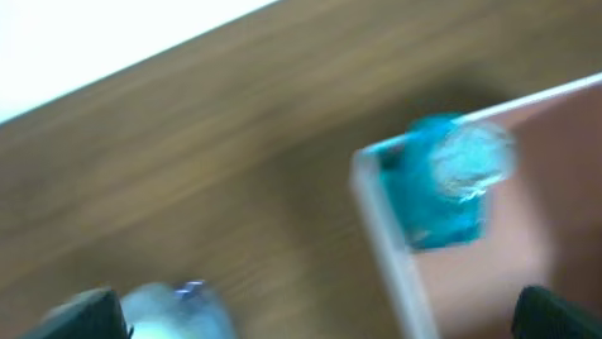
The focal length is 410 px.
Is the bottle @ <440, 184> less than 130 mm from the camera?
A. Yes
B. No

B

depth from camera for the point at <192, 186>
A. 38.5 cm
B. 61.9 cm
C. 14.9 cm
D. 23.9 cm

A

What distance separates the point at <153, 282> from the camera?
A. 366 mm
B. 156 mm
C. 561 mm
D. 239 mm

A

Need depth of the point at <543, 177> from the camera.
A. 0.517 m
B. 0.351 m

B

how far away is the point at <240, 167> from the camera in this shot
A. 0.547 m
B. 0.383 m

B

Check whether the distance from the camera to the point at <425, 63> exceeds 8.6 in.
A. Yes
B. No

A

